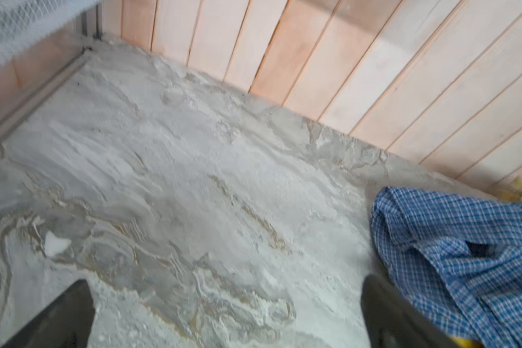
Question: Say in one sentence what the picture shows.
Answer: A crumpled blue checked cloth lies at the right of a mostly empty marble-patterned surface, with pale wooden planks behind it.

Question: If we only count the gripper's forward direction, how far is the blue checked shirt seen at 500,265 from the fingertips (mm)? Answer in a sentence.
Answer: The gripper's remaining advance to be level with the blue checked shirt seen at 500,265 is 123 mm.

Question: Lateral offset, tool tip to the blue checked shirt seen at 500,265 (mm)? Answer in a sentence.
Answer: The left-right offset of the blue checked shirt seen at 500,265 with respect to the end effector is 276 mm right.

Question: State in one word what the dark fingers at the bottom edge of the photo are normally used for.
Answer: Gripping

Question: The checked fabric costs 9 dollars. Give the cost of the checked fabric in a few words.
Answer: 9 dollars

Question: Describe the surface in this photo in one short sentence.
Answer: It is a grey and white surface with a marble-like pattern.

